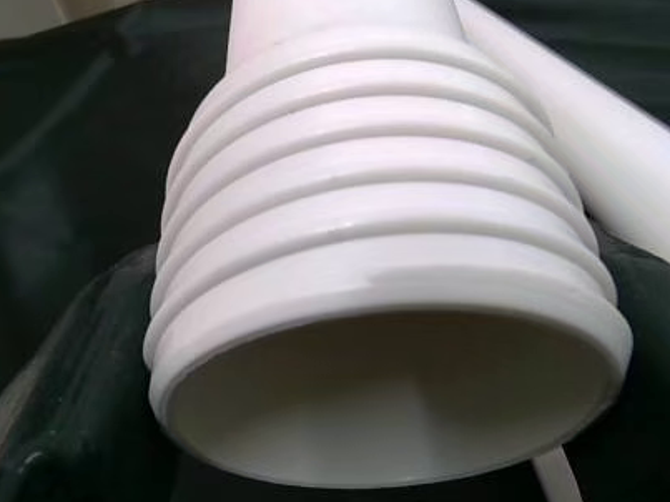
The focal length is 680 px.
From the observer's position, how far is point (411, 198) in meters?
0.057

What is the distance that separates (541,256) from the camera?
0.195 ft

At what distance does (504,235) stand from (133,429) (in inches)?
1.53

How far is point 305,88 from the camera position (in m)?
0.064

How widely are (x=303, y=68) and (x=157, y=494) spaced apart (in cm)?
4.6

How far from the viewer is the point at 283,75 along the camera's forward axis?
0.068 metres

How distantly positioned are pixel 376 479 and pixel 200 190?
3.9 centimetres

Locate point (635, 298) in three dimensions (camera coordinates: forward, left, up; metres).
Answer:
(0.069, -0.030, -0.005)

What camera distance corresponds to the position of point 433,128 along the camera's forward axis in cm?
6.2

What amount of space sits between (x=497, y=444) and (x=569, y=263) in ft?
0.081

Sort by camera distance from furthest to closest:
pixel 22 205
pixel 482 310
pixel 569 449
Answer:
pixel 22 205
pixel 569 449
pixel 482 310

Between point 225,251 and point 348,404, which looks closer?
point 225,251

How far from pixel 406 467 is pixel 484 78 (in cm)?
4.5

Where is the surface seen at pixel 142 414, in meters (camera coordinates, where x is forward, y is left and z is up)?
(0.065, 0.019, -0.016)

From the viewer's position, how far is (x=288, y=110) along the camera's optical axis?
64 mm

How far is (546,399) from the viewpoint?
0.073 metres

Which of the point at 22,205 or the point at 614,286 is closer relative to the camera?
the point at 614,286

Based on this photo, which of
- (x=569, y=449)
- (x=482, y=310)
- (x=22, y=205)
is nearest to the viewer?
(x=482, y=310)

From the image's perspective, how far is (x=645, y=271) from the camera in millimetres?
72

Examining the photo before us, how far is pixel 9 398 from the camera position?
62mm

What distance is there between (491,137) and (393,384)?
0.111 feet

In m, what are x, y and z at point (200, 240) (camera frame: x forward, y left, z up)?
(0.063, 0.013, 0.001)

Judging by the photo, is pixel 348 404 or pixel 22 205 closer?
pixel 348 404
